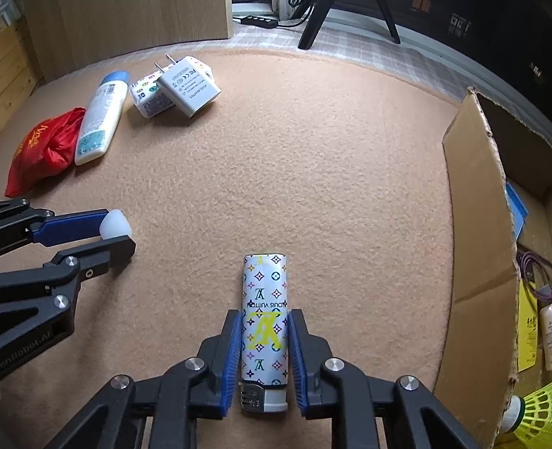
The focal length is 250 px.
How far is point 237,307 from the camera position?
0.416 ft

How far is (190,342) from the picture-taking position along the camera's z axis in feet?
0.388

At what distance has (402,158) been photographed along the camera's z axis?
0.558 feet

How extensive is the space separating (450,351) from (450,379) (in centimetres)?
1.7

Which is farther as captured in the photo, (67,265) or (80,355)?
(80,355)

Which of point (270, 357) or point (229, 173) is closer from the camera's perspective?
point (270, 357)

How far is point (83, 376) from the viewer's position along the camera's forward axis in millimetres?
104

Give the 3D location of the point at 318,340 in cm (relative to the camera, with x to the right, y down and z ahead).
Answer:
(1.8, 4.6, 9.0)

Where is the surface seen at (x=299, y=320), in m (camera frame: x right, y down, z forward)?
(0.011, 0.042, 0.104)

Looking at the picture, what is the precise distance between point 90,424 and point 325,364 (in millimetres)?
78

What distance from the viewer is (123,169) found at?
0.172 meters

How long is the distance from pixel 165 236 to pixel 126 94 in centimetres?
19.7

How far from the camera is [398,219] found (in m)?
0.148

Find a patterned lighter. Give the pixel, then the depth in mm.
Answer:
[264, 320], 108 mm

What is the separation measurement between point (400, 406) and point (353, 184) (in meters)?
0.134

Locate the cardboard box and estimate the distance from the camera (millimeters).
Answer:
(475, 255), 106 millimeters

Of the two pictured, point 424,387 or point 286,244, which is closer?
point 424,387

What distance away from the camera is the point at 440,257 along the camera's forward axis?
13.6cm

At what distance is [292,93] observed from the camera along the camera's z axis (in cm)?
20.4
